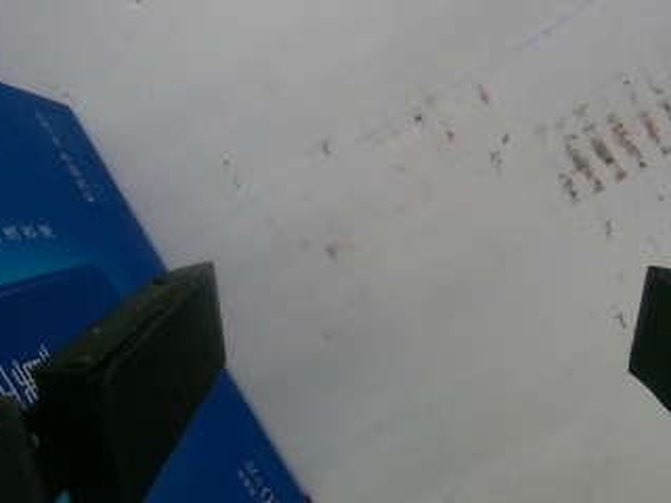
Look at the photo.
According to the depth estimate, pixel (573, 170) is 8 in from the camera.
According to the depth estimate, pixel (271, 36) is 9 in from the camera.
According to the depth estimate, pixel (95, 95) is 9 in from the camera.
